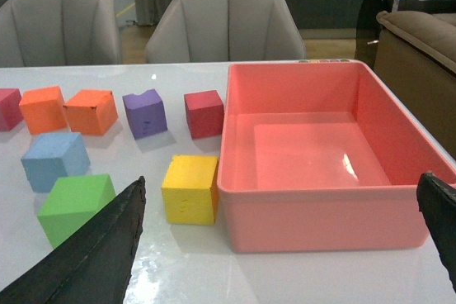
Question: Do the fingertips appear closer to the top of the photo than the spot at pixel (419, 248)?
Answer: Yes

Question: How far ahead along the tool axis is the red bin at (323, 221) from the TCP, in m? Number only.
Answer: 0.164

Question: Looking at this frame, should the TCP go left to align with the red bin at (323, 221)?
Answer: No

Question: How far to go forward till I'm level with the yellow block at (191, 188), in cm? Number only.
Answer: 20.8

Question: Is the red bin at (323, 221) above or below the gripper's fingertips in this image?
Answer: Below

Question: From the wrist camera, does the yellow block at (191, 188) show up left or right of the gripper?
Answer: left

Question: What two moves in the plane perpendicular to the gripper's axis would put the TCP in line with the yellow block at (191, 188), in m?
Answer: left by 0.066, down by 0.199

